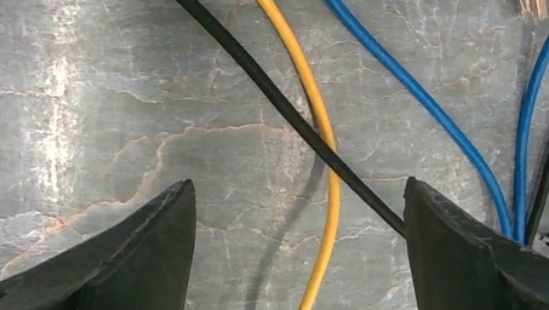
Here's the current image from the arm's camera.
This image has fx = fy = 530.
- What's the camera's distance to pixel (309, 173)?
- 0.280 m
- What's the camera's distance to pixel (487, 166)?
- 0.299 m
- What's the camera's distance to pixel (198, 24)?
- 0.240 m
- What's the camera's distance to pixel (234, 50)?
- 0.241 m
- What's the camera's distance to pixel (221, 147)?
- 0.264 m
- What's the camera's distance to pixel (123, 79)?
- 0.242 m
